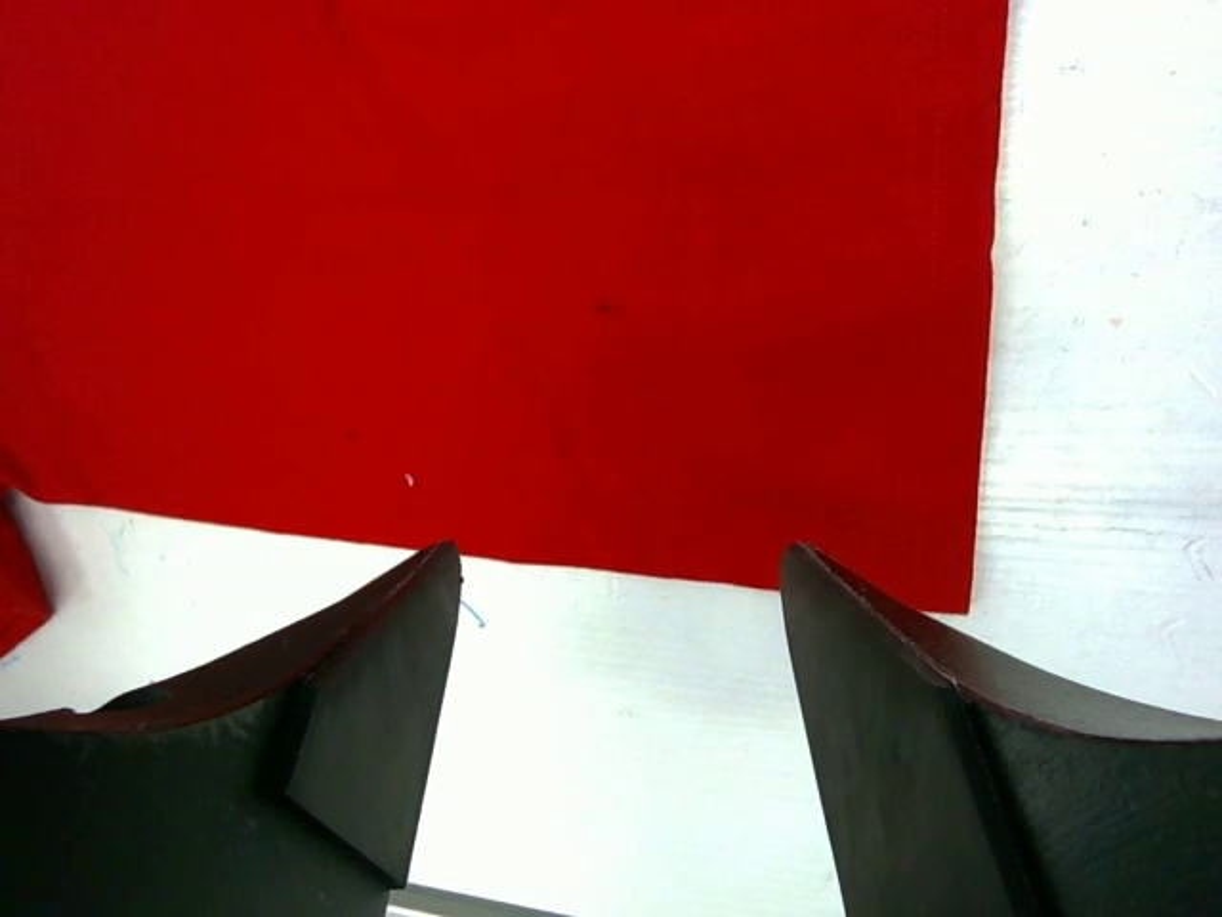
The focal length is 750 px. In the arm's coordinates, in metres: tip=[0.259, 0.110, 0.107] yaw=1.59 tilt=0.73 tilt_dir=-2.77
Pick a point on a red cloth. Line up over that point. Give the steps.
Red cloth: at (592, 285)
Spot straight below the gripper: (711, 470)
Offset right in the picture ≈ -0.038 m
Offset up in the picture ≈ 0.058 m
Picture right, in the arm's axes = (cos(yaw), sin(yaw)) = (cos(1.59), sin(1.59)) = (-0.019, 1.000)
Picture up, in the arm's axes = (-sin(yaw), cos(yaw)) = (-1.000, -0.019)
Move = offset right * picture right + offset up * picture up = -0.038 * (-0.019, 1.000) + 0.058 * (-1.000, -0.019) = (-0.057, -0.039) m
Goal = tip + move = (0.259, 0.110) + (-0.057, -0.039) = (0.202, 0.071) m
Distance to move = sqrt((-0.057)^2 + (-0.039)^2) = 0.069 m
Lined up before the move (within 0.02 m)? 0.069 >= 0.02, so no
